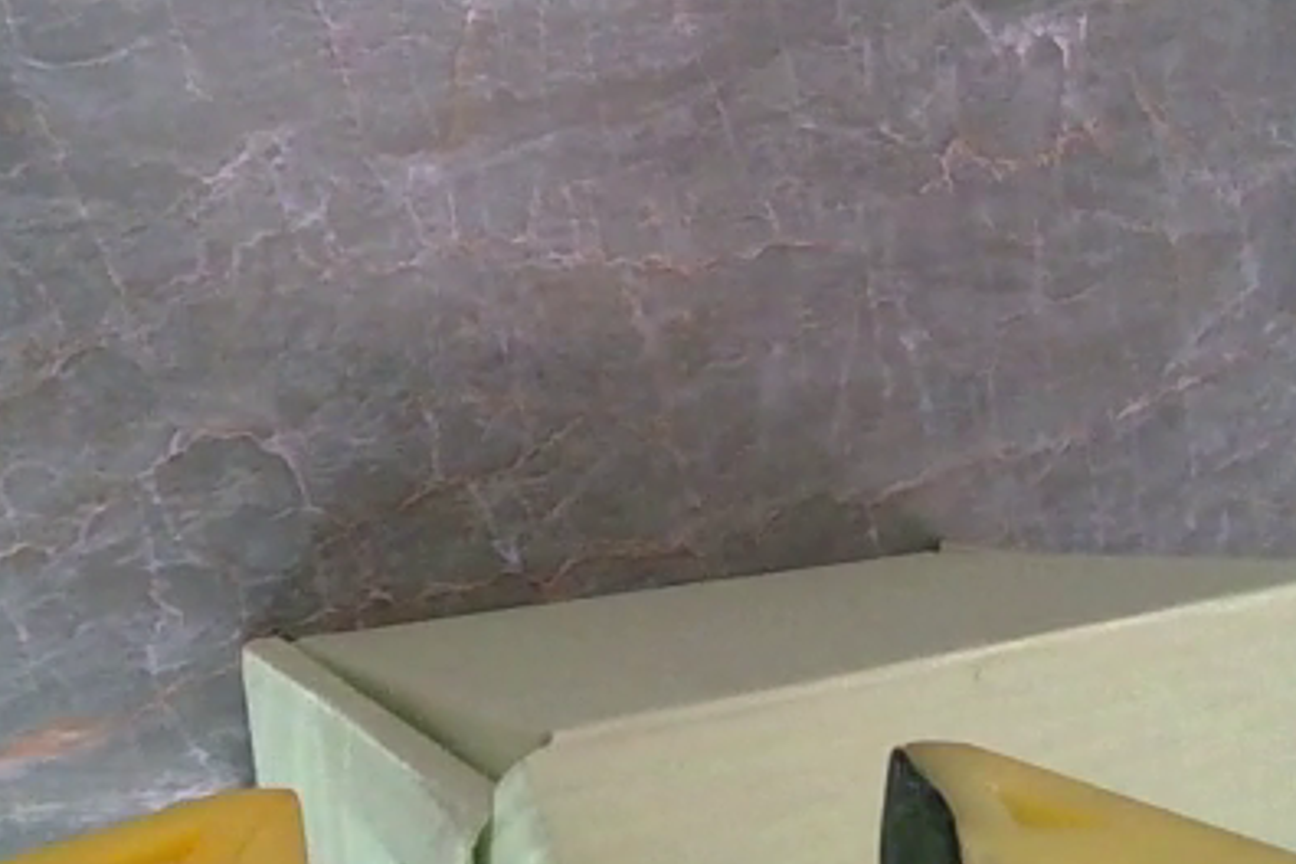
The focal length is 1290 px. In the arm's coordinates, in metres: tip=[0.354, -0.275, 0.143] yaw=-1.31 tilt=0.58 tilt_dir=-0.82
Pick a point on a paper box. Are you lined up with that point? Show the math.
Paper box: at (597, 813)
Going straight down, the gripper lands at: (198, 434)
Gap right in the image ≈ 0.015 m
Gap up in the image ≈ -0.017 m
Image right, in the arm's axes = (cos(yaw), sin(yaw)) = (cos(-1.31), sin(-1.31)) = (0.258, -0.966)
Image up, in the arm's axes = (-sin(yaw), cos(yaw)) = (0.966, 0.258)
Move = gap right × image right + gap up × image up = 0.015 × (0.258, -0.966) + (-0.017) × (0.966, 0.258) = (-0.013, -0.019) m
Target = tip + move = (0.354, -0.275) + (-0.013, -0.019) = (0.341, -0.294) m
Distance to move = √((-0.013)² + (-0.019)²) = 0.023 m
Lined up (within 0.02 m)? 0.023 ≥ 0.02, so no
